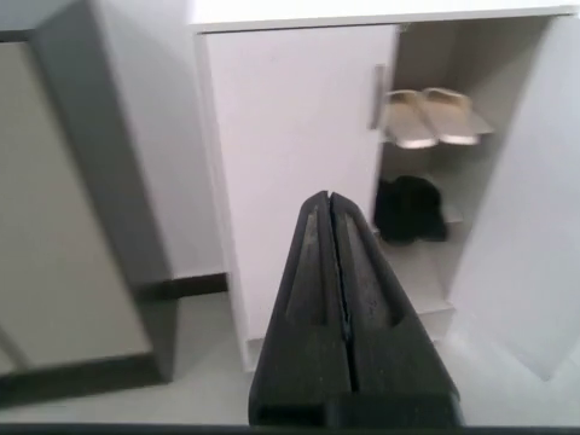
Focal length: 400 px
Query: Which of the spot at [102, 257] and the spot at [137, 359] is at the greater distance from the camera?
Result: spot at [137, 359]
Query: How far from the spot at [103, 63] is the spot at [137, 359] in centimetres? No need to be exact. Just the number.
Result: 50
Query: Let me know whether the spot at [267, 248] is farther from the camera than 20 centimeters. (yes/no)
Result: yes
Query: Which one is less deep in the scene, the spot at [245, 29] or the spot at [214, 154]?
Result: spot at [245, 29]
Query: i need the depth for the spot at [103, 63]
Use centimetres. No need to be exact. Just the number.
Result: 59
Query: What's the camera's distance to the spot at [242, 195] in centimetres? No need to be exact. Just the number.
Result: 53
